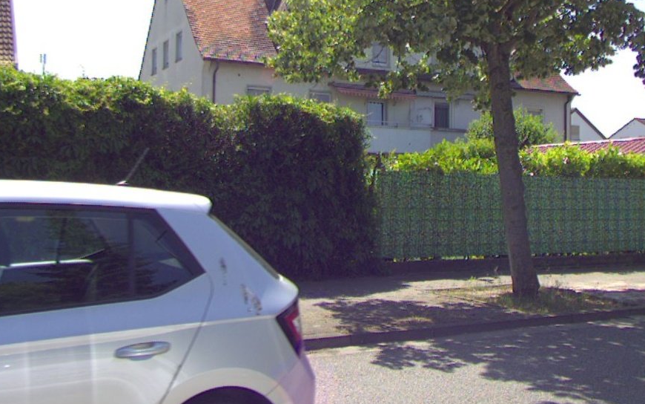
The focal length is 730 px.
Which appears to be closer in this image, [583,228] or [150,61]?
[583,228]

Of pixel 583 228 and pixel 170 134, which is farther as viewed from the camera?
pixel 583 228

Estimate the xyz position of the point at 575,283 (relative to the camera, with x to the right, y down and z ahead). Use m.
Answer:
(3.97, 1.22, 11.72)

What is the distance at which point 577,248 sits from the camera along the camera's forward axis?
14.4 metres

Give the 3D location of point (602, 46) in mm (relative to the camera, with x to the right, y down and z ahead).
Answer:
(3928, -2104, 10408)

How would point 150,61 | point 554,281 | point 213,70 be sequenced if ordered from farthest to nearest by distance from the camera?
point 150,61 > point 213,70 > point 554,281

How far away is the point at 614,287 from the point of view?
1108cm

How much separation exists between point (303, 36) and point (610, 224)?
914cm

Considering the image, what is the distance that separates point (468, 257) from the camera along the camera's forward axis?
42.9ft

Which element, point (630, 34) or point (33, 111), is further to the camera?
point (630, 34)

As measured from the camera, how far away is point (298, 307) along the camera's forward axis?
132 inches

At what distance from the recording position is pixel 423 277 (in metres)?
12.4

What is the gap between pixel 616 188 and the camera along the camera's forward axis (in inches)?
588

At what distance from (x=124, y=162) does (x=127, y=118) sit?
0.59m

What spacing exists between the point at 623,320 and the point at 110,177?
21.8 feet

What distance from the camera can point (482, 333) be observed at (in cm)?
790

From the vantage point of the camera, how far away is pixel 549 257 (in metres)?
14.2

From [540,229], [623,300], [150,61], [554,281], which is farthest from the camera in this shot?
[150,61]

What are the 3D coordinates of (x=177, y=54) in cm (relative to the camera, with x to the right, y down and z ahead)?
(-653, -634, 3234)

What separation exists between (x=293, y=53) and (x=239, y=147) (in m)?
2.41

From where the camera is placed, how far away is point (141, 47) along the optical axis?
37.6 m

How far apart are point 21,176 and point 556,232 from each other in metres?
9.81

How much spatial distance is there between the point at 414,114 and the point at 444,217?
22196 mm
